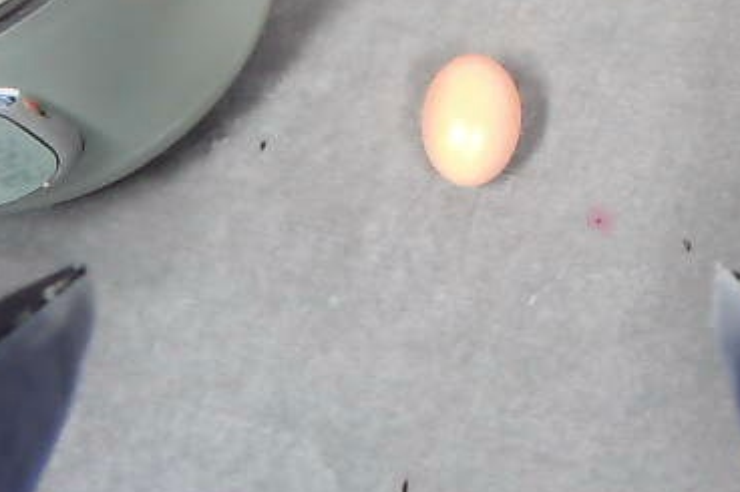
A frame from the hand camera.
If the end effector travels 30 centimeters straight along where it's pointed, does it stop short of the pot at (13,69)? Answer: No
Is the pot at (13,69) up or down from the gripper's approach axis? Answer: In the end effector's frame, pointing straight at the pot at (13,69) requires the gripper to move down.
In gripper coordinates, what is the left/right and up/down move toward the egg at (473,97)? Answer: To center the egg at (473,97) on the tool axis, the gripper moves 21 millimeters to the right and 57 millimeters down.
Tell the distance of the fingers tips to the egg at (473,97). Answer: The fingertips are 247 millimeters from the egg at (473,97).
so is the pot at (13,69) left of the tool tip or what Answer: Yes
